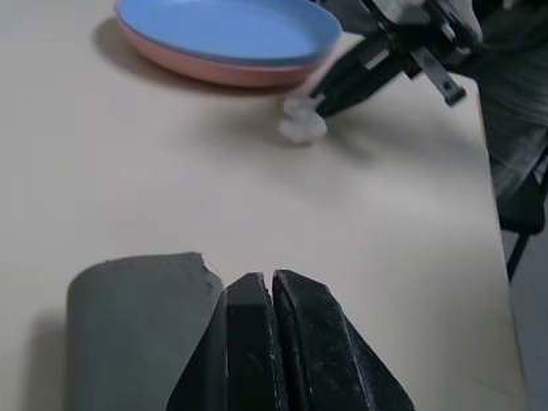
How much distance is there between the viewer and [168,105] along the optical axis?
358 mm

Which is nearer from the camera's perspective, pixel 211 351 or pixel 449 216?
pixel 211 351

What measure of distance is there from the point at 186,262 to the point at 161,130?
6.48 inches

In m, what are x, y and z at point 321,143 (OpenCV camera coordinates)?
(0.031, -0.042, 0.359)

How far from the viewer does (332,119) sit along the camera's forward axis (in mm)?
391

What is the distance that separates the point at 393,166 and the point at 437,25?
0.320 feet

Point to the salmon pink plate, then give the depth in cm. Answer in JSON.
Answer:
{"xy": [208, 73], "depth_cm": 37.9}

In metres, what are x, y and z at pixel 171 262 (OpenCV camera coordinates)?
(-0.037, 0.021, 0.184)

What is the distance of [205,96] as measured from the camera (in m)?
0.380

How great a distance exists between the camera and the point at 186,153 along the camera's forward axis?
313 millimetres

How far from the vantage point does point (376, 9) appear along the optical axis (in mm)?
300

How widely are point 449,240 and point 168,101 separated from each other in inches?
8.07

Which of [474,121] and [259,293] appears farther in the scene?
[474,121]

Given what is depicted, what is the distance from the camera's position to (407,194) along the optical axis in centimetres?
33.2

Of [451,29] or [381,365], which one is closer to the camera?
[381,365]

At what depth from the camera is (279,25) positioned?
48.3 cm

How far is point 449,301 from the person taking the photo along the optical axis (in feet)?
0.857

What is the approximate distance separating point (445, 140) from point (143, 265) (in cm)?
28.9
